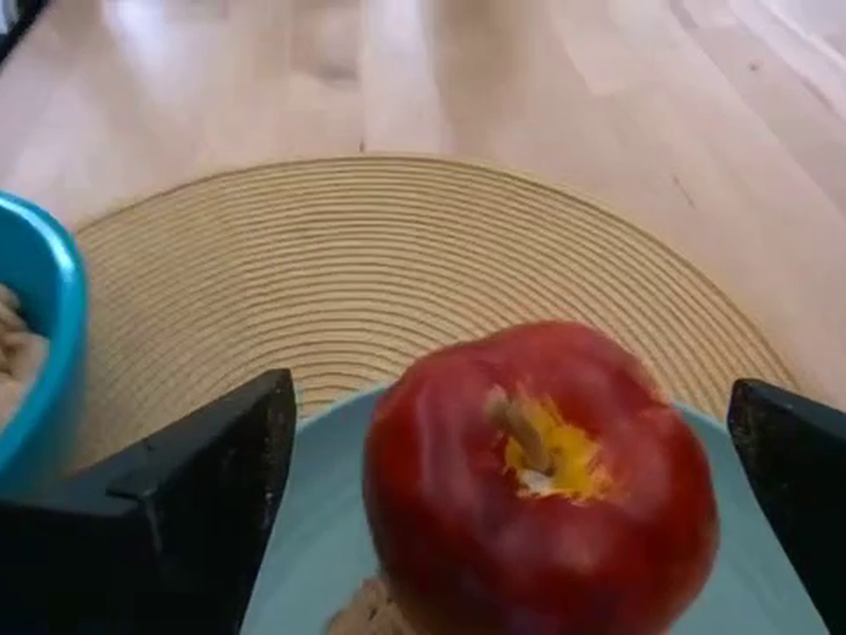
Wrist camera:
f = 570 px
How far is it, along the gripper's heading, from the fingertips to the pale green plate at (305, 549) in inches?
1.0 inches
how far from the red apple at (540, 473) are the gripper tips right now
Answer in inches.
0.6 inches
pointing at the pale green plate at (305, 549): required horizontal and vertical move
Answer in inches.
left by 2.1 inches; down by 2.2 inches
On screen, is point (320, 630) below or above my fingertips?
below
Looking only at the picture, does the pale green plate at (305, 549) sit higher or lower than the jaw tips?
lower
